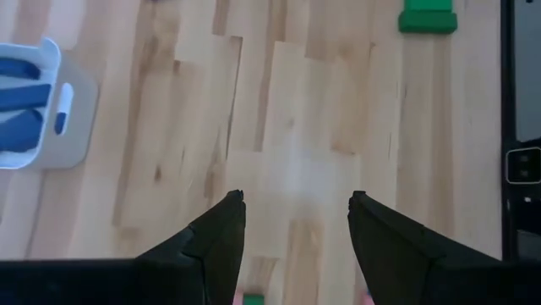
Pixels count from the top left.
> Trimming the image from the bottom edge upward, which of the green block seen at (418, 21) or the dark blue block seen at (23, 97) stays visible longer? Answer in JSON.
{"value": "the green block"}
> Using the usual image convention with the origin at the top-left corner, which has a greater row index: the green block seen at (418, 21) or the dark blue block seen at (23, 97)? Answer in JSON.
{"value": "the dark blue block"}
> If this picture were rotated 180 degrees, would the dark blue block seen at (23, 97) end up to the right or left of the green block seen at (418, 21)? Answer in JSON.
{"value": "right"}
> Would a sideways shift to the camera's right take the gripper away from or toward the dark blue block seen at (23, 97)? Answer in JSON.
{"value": "away from"}
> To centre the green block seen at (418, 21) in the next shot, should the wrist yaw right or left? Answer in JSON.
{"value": "right"}
